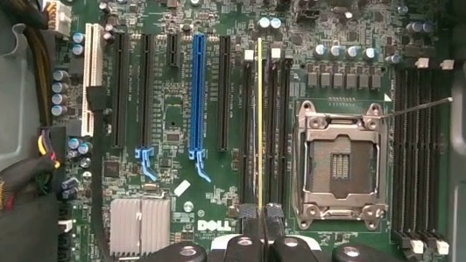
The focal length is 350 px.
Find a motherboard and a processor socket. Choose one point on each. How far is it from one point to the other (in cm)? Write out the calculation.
Motherboard: pixel (242, 88), depth ≈ 27.7 cm
Processor socket: pixel (339, 171), depth ≈ 27.7 cm
Difference in the image plane ≈ 10.3 cm
Depth difference = 27.7 - 27.7 = 0.0 cm
Straight-line distance = √(difference in the image plane² + depth difference²) = √(10.3² + 0.0²) = 10.3 cm
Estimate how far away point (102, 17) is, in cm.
27.5
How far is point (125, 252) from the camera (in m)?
0.263
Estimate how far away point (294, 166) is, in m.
0.277
